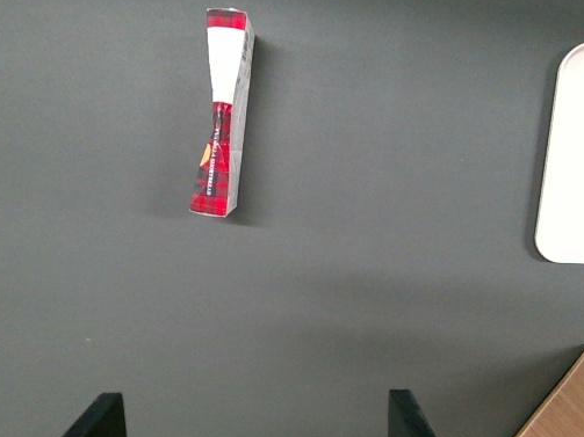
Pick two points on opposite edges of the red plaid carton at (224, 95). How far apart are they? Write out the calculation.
True size ≈ 20.8 cm
Endpoints: (214, 214), (232, 10)
Size in the image = √((232 − 214)² + (214 − 10)²) = 205 px
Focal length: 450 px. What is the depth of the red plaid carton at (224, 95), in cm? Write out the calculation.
Depth = focal length × true size ÷ size in the image = 450 × 20.8 ÷ 205 = 45.7 cm
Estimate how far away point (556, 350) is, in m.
0.608
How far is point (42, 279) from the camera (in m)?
0.616
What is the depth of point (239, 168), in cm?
57.0
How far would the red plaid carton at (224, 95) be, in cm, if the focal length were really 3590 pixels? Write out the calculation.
Depth = focal length × true size ÷ size in the image = 3590 × 20.8 ÷ 205 = 364.3 cm
